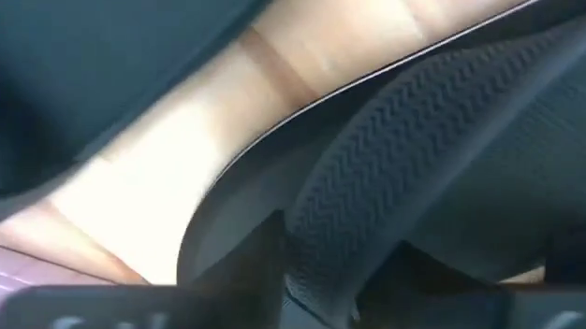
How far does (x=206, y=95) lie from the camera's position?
12.9cm

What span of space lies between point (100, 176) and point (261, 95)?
0.301ft

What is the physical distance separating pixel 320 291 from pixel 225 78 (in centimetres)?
9.0

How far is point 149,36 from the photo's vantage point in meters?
0.121

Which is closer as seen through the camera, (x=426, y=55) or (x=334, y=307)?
(x=334, y=307)

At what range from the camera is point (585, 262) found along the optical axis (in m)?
0.127

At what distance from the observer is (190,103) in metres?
0.130

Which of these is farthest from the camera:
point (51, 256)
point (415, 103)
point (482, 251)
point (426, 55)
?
point (51, 256)

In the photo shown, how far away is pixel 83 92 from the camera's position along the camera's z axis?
127 mm

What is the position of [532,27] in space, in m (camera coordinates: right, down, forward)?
(0.082, -0.047, 0.105)

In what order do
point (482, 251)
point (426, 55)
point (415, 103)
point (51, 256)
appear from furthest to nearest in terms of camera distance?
point (51, 256) → point (482, 251) → point (426, 55) → point (415, 103)

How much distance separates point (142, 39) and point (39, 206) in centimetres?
11.1

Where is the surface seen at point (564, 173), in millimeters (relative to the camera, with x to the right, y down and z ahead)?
(105, 3, 118)

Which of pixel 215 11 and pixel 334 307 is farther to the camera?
pixel 215 11

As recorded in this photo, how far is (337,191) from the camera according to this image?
0.255 ft

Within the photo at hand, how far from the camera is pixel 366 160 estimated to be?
0.076m

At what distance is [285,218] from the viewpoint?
0.096 m

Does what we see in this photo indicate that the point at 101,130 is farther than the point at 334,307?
Yes

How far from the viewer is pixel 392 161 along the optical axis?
0.074 meters

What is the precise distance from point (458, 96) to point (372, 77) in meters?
0.049

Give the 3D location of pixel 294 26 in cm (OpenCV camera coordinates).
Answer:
(0.1, -5.2, 11.5)

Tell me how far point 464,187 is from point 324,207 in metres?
0.076
